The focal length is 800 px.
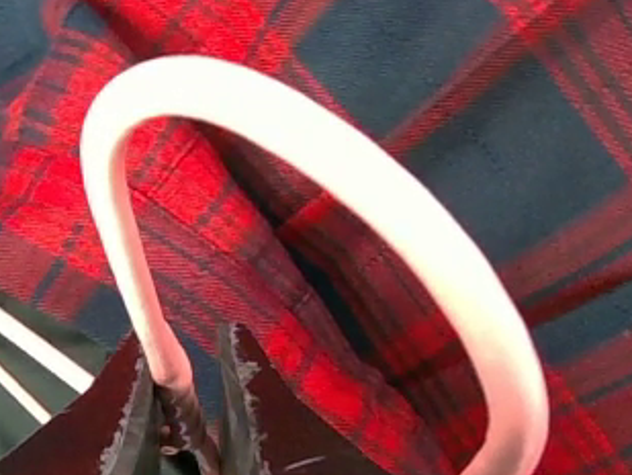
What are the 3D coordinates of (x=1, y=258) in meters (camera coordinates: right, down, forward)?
(-0.095, 0.005, 0.231)

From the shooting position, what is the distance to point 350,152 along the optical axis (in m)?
0.087

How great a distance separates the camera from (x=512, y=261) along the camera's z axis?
22.3 cm

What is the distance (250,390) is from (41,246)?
148mm

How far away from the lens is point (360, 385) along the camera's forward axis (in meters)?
0.243

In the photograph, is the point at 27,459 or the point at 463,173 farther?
the point at 463,173

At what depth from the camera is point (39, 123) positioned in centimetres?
25.1

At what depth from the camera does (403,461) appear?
0.775 ft

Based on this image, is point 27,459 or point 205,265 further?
point 205,265

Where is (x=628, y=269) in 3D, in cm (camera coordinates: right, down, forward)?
(7.8, 0.8, 21.3)

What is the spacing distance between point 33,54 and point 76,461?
211mm

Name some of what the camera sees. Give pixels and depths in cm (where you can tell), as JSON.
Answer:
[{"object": "curved hook", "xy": [193, 84]}, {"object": "skirt", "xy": [551, 76], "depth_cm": 21.2}]

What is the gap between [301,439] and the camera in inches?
3.60

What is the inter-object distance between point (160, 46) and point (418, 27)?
90mm

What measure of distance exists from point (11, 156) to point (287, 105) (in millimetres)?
189

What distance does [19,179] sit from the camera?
0.245 metres

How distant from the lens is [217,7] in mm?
255
